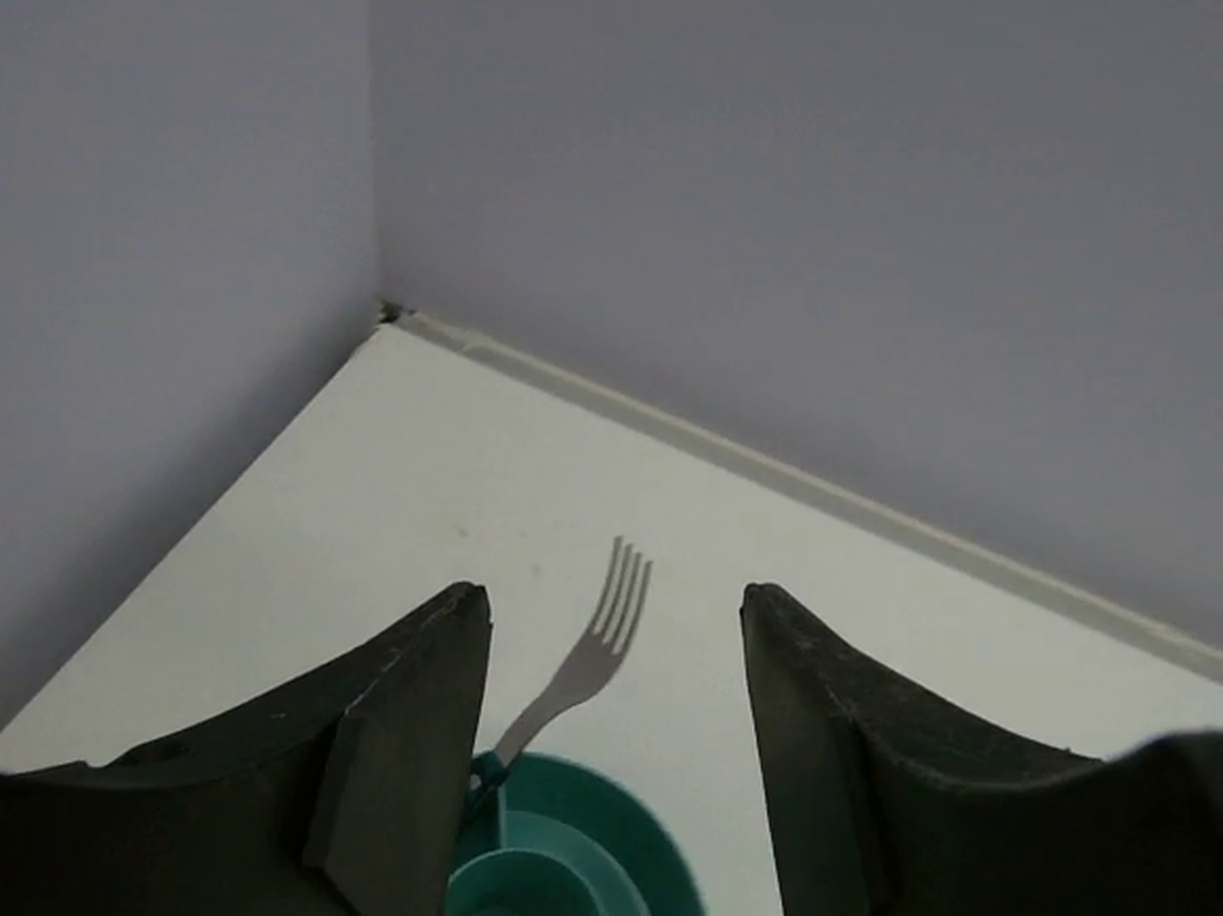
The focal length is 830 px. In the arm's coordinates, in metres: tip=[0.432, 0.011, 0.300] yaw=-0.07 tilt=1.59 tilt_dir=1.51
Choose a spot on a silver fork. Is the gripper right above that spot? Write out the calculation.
Silver fork: pixel (604, 643)
Spot straight below the gripper: (498, 905)
Offset right in the image ~ 0.049 m
Offset up in the image ~ 0.159 m
Image right, in the arm's axes = (cos(yaw), sin(yaw)) = (cos(-0.07), sin(-0.07)) = (0.998, -0.070)
Image up, in the arm's axes = (-sin(yaw), cos(yaw)) = (0.070, 0.998)
Move = offset right * image right + offset up * image up = 0.049 * (0.998, -0.070) + 0.159 * (0.070, 0.998) = (0.060, 0.155) m
Target = tip + move = (0.432, 0.011) + (0.060, 0.155) = (0.492, 0.166) m
Length of the move = sqrt(0.060**2 + 0.155**2) = 0.166 m
Lined up (within 0.02 m)? 0.166 >= 0.02, so no
